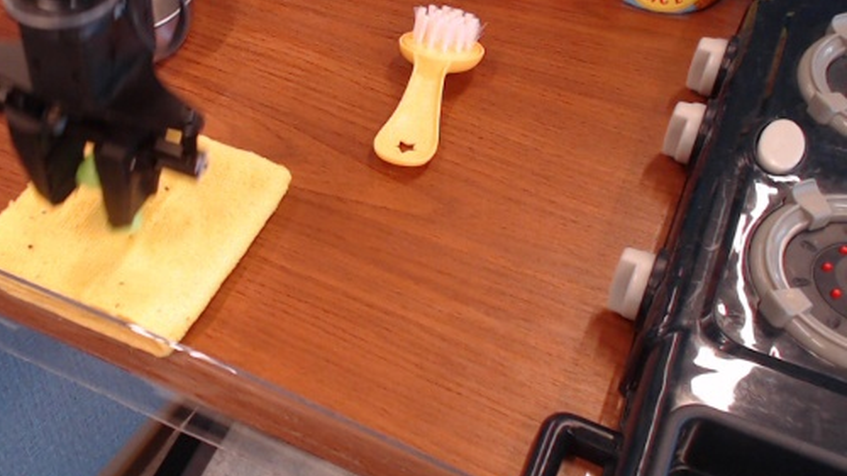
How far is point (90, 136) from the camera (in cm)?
39.4
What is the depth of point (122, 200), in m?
0.397
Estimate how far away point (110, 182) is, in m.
0.392
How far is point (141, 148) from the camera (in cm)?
38.5
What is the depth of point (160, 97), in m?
0.378
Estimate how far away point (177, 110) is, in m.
0.374
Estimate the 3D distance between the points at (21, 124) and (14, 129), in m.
0.006
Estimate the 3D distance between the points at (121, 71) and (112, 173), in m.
0.039
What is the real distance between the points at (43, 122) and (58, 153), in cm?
2.2
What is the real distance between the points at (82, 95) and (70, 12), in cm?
3.8
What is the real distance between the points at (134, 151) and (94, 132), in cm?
2.2
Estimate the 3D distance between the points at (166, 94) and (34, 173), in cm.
7.2
